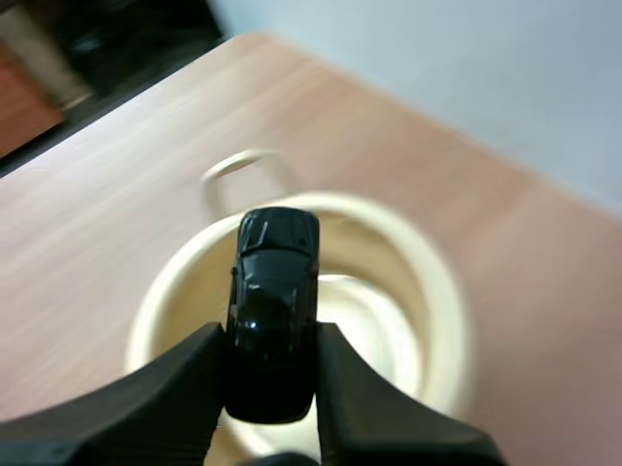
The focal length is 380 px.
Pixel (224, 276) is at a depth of 230 mm.
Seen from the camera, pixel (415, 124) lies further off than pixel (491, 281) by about 94 mm.
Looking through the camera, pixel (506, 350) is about 221 mm away.
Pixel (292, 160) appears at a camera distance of 350 mm.
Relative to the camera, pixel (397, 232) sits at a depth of 196 mm.
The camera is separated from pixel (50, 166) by 434 mm.
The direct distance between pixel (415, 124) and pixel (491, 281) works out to 163 mm.
